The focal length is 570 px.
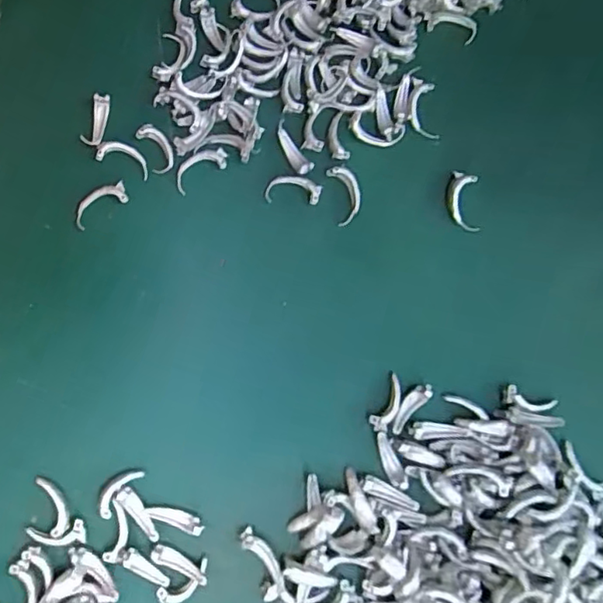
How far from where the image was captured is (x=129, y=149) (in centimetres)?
20.6

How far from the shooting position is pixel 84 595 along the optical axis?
0.201 m

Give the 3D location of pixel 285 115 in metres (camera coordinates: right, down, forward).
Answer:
(-0.006, -0.074, 0.221)

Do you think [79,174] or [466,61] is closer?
[79,174]

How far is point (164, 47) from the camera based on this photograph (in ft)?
0.695

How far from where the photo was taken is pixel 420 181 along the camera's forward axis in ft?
0.775

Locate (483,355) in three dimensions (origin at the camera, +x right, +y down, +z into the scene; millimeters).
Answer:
(66, 17, 244)

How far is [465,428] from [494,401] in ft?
0.055

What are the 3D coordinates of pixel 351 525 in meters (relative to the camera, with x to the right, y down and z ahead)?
(0.014, 0.076, 0.229)

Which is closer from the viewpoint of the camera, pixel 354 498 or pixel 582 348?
pixel 354 498

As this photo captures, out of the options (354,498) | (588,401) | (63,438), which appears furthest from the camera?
(588,401)

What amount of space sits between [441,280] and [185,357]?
104mm

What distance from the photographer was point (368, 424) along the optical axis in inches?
9.09

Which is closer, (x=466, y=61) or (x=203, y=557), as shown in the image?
(x=203, y=557)

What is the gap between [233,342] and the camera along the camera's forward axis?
0.221 m

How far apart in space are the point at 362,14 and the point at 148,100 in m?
0.094

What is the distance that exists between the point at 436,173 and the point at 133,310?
0.431 feet

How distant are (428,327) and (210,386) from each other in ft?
0.284

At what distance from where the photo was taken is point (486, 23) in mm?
244

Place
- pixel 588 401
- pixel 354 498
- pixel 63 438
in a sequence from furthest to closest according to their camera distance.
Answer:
pixel 588 401 → pixel 354 498 → pixel 63 438

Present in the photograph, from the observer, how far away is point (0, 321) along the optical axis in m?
0.197

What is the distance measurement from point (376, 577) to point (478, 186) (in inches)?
5.76

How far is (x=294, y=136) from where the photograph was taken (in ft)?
0.731
